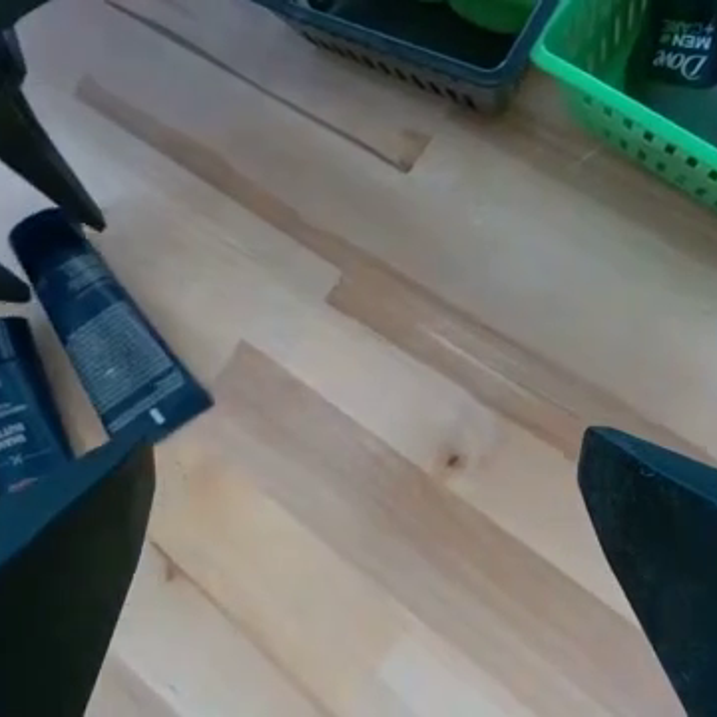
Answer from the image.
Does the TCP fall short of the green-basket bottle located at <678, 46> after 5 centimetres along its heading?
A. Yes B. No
A.
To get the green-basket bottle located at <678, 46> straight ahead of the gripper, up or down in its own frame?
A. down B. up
B.
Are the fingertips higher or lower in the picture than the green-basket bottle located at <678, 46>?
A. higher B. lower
B.
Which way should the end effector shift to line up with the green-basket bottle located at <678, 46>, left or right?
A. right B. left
A.
